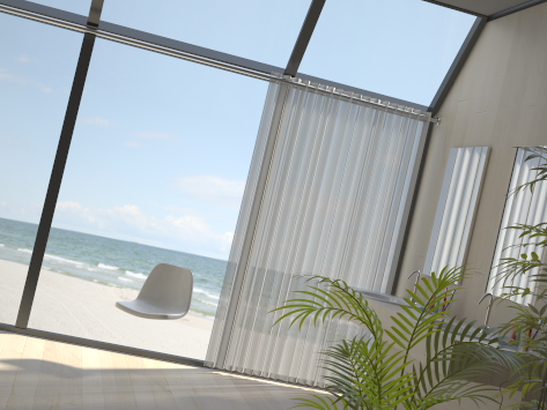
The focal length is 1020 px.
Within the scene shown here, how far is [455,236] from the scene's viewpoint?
6.41m

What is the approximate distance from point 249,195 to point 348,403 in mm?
3905

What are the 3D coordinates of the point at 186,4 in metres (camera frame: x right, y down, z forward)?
(-1.44, -3.37, 17.24)

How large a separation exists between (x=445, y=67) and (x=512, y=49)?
11166mm

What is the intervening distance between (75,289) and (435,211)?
11147 millimetres

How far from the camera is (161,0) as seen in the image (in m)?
17.2

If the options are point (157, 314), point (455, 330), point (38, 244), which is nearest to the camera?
point (455, 330)

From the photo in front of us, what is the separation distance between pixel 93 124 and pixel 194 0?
267 centimetres

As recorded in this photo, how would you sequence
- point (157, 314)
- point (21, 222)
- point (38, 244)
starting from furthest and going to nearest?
point (21, 222)
point (38, 244)
point (157, 314)

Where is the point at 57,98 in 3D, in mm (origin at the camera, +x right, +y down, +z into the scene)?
(-3506, -1734, 16913)

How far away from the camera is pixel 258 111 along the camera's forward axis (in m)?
17.3

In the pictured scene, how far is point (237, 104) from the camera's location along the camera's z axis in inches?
682

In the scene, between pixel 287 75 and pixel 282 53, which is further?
pixel 282 53

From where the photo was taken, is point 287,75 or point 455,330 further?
point 287,75

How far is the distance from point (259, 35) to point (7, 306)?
20.0ft

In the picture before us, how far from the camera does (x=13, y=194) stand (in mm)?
16816

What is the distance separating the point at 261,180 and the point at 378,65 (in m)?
10.6

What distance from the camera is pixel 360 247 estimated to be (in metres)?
7.22

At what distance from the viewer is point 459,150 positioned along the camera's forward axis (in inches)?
263

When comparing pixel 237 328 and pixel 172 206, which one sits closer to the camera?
pixel 237 328

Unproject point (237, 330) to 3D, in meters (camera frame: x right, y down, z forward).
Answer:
(-0.24, 0.86, 7.07)

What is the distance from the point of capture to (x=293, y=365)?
7173mm

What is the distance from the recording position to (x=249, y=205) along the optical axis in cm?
703
